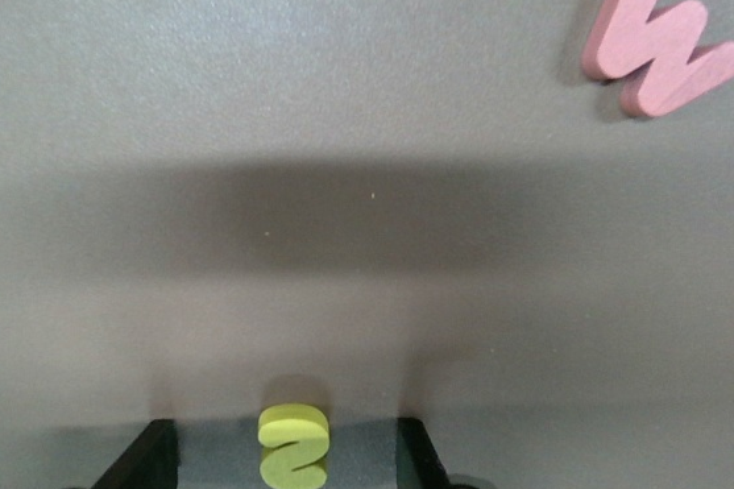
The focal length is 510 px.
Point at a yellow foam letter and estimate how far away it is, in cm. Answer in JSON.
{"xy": [293, 430], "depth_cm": 13.9}
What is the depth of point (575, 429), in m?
0.148
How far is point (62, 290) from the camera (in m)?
0.134
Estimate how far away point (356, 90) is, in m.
0.122
